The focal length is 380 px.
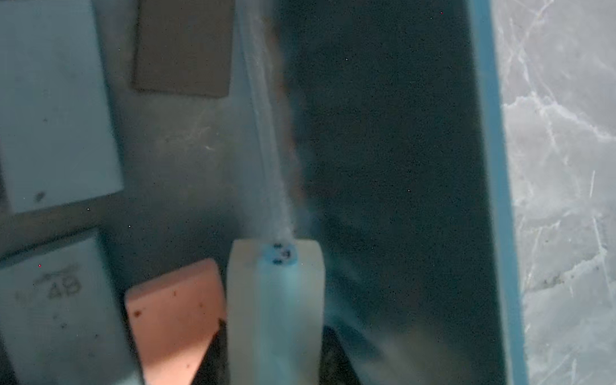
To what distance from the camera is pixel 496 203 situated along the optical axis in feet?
0.23

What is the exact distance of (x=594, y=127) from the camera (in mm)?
190

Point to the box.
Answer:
(380,62)

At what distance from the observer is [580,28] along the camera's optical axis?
17.6 cm

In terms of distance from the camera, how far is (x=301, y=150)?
11.6cm

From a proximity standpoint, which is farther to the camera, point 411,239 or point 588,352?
point 588,352

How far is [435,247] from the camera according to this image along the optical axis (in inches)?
3.32

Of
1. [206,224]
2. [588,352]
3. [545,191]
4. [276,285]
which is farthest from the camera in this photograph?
[588,352]

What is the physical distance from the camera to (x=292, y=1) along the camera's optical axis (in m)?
0.10

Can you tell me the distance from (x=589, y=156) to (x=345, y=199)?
0.486ft

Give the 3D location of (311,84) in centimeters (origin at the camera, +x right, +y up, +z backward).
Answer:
(0.1, 2.9, -10.6)

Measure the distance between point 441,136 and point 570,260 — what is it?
0.16m

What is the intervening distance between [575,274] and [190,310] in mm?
181

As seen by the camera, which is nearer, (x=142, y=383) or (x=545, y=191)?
(x=142, y=383)

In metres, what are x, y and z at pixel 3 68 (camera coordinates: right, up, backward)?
(-0.068, 0.026, -0.077)

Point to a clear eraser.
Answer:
[272,306]

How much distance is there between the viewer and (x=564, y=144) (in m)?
0.18

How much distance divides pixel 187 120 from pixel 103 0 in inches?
1.42

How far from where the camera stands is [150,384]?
0.348 feet
